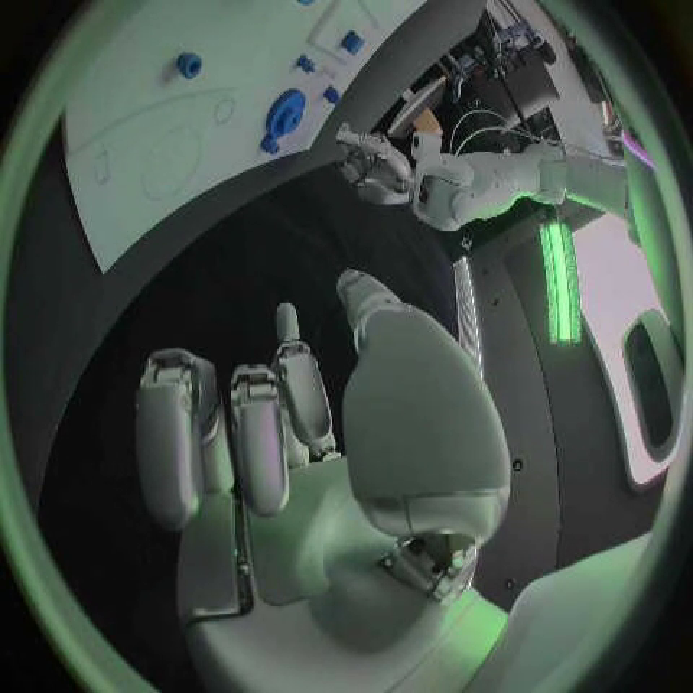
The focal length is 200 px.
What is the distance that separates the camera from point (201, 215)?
219mm

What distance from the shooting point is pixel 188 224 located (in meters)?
0.202

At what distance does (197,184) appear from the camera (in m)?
0.158

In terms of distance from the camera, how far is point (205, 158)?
14.0 cm

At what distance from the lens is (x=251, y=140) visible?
181 millimetres

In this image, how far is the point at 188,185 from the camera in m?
0.147

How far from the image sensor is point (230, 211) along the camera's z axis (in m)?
0.283

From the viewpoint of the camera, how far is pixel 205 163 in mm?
147

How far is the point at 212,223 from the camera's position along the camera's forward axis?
25.8cm
